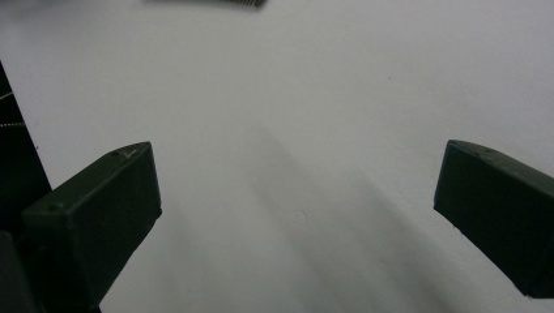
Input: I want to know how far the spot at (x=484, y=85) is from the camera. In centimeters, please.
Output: 14.4 cm
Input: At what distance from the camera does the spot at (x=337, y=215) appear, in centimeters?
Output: 13.2 cm
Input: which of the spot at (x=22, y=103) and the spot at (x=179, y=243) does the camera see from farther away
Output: the spot at (x=22, y=103)
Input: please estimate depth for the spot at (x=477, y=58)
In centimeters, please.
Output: 15.2 cm
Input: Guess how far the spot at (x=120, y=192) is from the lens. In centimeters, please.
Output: 6.9 cm
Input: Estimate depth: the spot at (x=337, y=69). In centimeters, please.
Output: 16.6 cm
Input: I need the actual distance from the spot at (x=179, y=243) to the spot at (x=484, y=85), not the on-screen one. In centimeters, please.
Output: 17.4 cm
